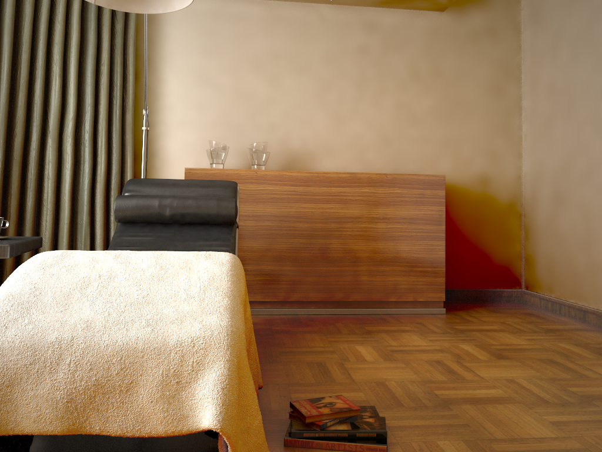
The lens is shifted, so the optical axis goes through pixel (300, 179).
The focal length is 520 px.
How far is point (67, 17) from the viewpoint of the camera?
312cm

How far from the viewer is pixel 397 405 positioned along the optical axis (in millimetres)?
1737

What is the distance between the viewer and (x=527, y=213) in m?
3.85

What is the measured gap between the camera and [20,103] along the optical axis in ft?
9.43

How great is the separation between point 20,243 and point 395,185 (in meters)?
2.23

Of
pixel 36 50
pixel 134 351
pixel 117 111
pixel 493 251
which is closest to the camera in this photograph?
pixel 134 351

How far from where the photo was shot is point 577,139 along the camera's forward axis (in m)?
3.31

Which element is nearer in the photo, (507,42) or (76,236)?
(76,236)

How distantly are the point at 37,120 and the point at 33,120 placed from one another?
0.08 feet

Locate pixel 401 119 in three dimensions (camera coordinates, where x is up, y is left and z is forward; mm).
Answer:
(439, -741, 3839)

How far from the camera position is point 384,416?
1644mm

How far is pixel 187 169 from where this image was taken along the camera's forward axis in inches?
126

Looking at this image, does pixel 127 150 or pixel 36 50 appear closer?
pixel 36 50

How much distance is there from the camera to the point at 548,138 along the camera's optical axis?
3.62 meters

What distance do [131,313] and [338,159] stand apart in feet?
8.81

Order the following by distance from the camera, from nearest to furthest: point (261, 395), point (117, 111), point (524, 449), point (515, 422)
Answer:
point (524, 449) → point (515, 422) → point (261, 395) → point (117, 111)

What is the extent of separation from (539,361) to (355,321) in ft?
3.49

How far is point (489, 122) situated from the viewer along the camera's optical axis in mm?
3919

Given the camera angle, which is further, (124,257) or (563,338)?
(563,338)

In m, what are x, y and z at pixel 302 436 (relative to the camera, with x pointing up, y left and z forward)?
(-0.70, 0.00, 1.42)

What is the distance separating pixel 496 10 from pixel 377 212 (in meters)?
1.93

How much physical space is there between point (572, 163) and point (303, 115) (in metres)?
1.81

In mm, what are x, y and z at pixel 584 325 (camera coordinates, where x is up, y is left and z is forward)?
(-868, -1686, 3092)
